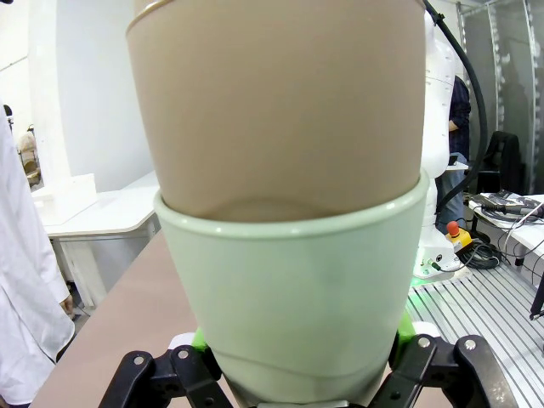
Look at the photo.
the point at 91,302 z distance from camera ... 6.9 feet
the counter @ 111,341 distance to camera ... 1.5 feet
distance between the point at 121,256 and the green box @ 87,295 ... not found
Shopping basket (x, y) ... can't see any Shopping basket
farther from camera (the point at 104,168 vs the point at 110,212) ... the point at 104,168
pixel of the tan cup ... 280,111
